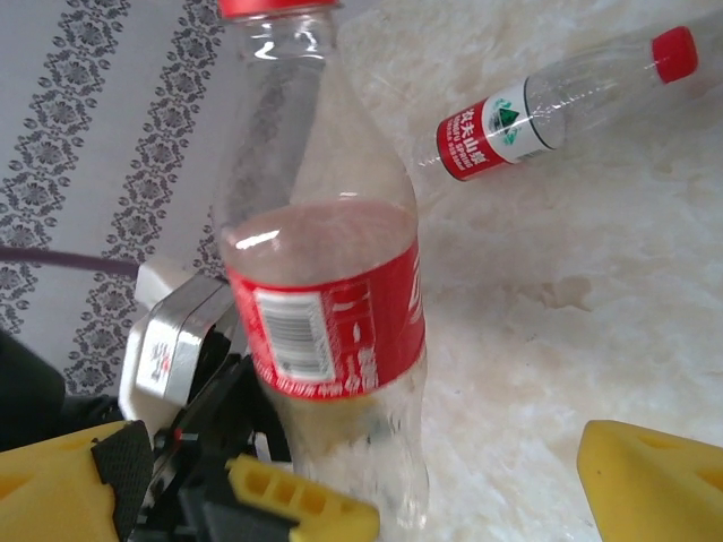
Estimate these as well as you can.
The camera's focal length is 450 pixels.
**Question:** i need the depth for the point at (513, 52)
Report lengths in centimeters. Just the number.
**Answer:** 45.0

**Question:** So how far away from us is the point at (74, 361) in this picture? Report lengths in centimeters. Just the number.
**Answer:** 64.4

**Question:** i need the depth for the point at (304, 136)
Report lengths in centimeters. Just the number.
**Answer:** 12.4

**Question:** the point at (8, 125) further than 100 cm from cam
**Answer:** No.

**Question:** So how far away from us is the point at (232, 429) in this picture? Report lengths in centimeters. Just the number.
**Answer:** 21.6

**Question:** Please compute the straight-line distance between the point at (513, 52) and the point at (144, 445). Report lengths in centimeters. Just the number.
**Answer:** 48.5

